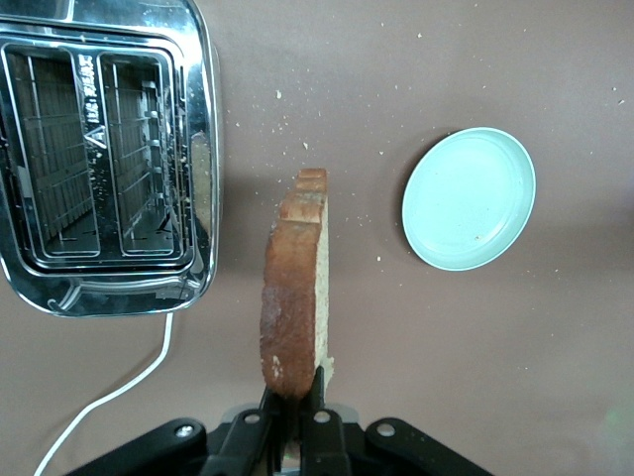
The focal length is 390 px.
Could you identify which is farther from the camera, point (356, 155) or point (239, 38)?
point (356, 155)

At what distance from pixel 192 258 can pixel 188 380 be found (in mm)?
322

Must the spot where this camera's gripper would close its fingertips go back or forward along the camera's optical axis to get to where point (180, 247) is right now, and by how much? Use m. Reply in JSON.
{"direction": "forward", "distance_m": 0.131}

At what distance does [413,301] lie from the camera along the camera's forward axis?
584mm

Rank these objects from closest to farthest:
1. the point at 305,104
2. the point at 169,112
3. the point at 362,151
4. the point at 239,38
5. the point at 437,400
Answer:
1. the point at 169,112
2. the point at 239,38
3. the point at 305,104
4. the point at 362,151
5. the point at 437,400

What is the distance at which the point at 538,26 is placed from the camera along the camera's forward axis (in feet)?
1.57

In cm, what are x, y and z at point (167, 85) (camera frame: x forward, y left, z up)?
(25.4, 10.2, 10.4)

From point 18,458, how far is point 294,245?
2.114 feet

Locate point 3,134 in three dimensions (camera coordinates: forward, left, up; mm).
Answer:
(244, 203, 69)

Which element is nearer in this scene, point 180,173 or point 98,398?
point 180,173

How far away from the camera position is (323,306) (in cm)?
16.0

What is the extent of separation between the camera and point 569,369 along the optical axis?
2.349 feet

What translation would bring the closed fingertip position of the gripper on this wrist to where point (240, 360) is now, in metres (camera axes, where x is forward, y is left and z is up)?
(0.391, 0.106, -0.109)

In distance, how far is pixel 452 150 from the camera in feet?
1.65

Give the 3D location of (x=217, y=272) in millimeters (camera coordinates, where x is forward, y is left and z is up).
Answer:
(501, 134, -39)

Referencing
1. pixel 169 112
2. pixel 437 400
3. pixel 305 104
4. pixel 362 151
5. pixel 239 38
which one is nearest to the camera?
pixel 169 112

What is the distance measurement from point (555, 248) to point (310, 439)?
631mm

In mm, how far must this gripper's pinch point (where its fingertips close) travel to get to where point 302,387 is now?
35

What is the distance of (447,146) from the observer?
0.50m

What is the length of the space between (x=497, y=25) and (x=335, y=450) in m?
0.53

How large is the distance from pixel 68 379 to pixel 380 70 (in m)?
0.56

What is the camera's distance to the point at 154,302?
0.30m

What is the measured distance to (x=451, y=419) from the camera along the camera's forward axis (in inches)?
27.41

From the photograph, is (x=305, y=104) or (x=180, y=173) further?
(x=305, y=104)

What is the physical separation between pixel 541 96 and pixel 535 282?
289 mm

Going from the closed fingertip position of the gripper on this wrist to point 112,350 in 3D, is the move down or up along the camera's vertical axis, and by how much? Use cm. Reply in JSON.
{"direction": "down", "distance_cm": 8.1}

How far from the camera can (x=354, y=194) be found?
0.50 metres
